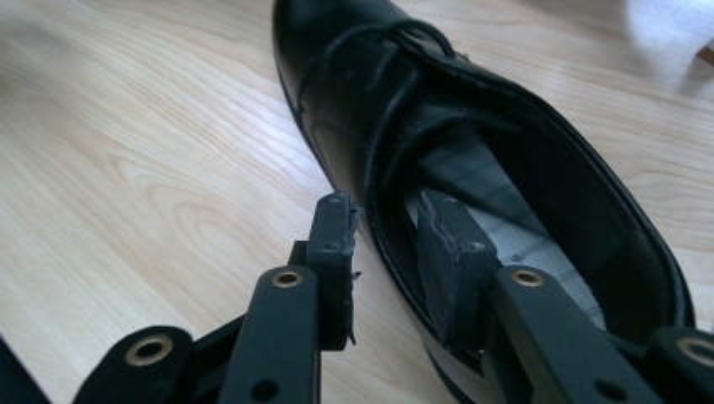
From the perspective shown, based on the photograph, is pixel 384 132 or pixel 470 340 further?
pixel 384 132

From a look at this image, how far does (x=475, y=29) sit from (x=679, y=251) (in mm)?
174

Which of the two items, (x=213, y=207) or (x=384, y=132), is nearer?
(x=384, y=132)

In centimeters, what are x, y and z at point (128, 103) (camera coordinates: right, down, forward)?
(-17.9, -7.9, 28.7)

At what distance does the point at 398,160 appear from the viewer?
0.099 m

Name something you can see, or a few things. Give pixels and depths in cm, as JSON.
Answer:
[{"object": "black shoe", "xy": [379, 93], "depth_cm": 10.7}]

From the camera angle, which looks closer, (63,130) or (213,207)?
(213,207)

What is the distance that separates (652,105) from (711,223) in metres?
0.070

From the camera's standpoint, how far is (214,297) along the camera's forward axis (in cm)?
21.2

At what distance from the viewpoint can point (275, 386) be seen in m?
0.049

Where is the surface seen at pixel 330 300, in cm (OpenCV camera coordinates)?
(-0.5, 2.1, 7.8)

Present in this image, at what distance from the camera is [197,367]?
0.197ft

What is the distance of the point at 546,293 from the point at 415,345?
12.8cm

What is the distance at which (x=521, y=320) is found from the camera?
60 mm

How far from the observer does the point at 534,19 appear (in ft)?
0.784

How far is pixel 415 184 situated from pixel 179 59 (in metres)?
0.271

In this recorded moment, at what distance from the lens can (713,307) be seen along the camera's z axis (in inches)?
6.38

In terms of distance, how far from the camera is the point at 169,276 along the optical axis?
0.223 metres
